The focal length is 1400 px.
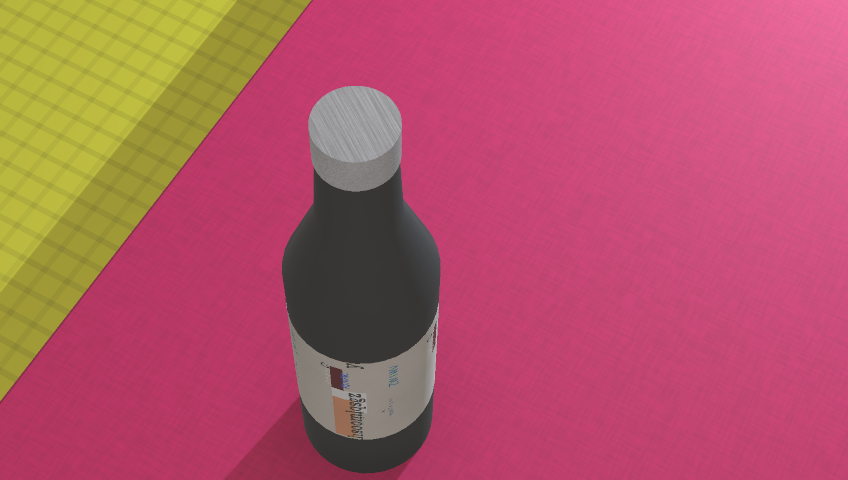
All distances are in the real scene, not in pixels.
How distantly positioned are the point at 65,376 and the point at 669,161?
319mm

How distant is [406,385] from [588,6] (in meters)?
0.297

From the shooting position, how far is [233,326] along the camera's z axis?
0.670 m

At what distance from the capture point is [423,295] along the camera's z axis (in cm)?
51.8

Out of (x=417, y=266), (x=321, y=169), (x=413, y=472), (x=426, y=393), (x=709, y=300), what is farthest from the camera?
(x=709, y=300)

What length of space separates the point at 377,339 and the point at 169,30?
125.0cm

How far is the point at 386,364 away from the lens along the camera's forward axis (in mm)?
539

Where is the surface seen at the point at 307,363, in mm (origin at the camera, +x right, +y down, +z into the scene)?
(-46, 49, 556)

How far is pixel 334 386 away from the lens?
0.557 metres

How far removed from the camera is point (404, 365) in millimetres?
547

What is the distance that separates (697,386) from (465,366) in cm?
10.9

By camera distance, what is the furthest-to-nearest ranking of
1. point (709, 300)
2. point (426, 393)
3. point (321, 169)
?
point (709, 300)
point (426, 393)
point (321, 169)

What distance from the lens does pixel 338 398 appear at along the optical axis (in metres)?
0.566

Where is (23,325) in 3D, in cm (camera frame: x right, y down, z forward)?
(-42.6, 9.1, 149.4)

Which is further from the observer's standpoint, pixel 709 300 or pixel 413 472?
pixel 709 300

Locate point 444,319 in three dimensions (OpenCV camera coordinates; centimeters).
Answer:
(1.0, 3.8, 67.4)

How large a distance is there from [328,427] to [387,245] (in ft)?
0.446

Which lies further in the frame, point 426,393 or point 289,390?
point 289,390

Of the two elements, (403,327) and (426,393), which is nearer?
(403,327)

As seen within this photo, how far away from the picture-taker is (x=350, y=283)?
49.8cm

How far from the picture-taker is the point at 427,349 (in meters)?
0.557

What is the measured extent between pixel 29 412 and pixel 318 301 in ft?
0.676

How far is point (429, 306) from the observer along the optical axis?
526mm
